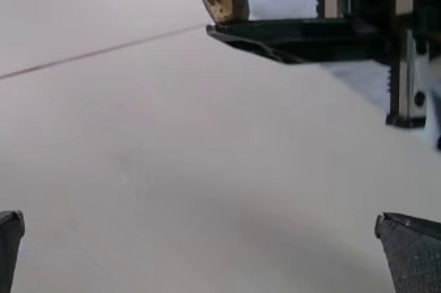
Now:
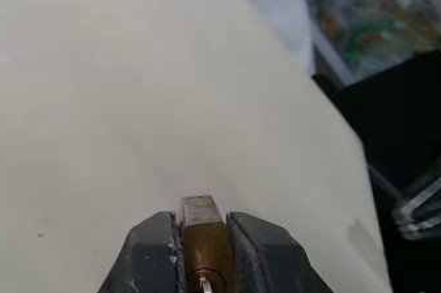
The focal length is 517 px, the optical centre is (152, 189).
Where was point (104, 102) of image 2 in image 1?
[216, 178]
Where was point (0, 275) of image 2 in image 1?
[164, 263]
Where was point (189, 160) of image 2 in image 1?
[279, 206]
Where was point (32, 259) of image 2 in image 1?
[179, 257]
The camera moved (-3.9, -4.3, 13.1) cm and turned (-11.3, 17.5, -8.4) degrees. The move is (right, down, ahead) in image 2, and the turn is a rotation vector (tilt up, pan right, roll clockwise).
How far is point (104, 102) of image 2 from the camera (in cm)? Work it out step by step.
In image 1: (216, 178)
Lens distortion: small
With the camera's turn undone = (216, 178) rotated by (11.3, -17.5, 8.4) degrees = (65, 71)
Disparity in x = 65 − 104 = -39 px
Pixels from centre = 65 − 152 = -87 px
Depth = (focal length × move right − pixels from centre × move ahead) ÷ disparity = (517 × (-3.9) − (-87) × 13.1) ÷ (-39) = (-2016.3 − (-1139.7)) ÷ (-39) = -876.6 ÷ (-39) = 22.5 cm
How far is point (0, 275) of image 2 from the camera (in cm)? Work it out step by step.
In image 1: (164, 263)
Lens distortion: small
With the camera's turn undone = (164, 263) rotated by (11.3, -17.5, 8.4) degrees = (-1, 150)
Disparity in y = 150 − 275 = -125 px
Pixels from centre = 150 − 189 = -39 px
Depth = (focal length × move down − pixels from centre × move ahead) ÷ disparity = (517 × (-4.3) − (-39) × 13.1) ÷ (-125) = (-2223.1 − (-510.9)) ÷ (-125) = -1712.2 ÷ (-125) = 13.7 cm
